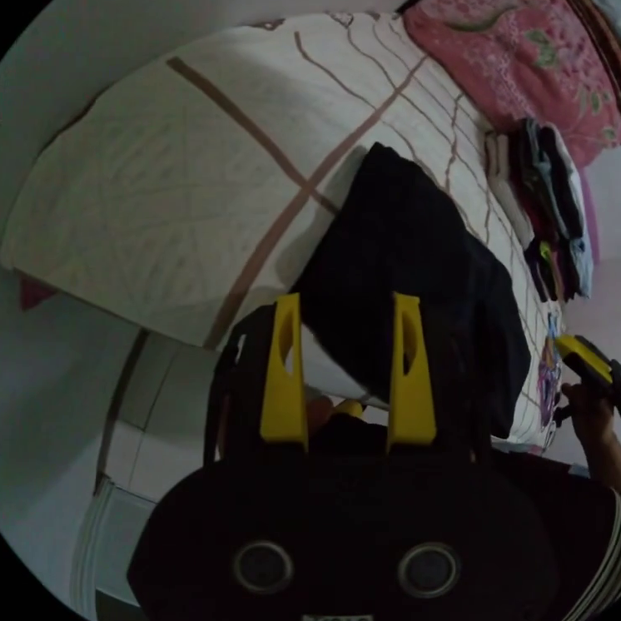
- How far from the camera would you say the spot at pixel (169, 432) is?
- 99.5 cm
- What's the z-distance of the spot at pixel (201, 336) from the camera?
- 24.4 cm
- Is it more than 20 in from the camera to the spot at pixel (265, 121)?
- Nope
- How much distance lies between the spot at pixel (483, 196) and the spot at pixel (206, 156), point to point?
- 80.1 cm
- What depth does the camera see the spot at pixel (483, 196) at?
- 57.4 cm
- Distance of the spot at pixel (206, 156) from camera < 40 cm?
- Yep
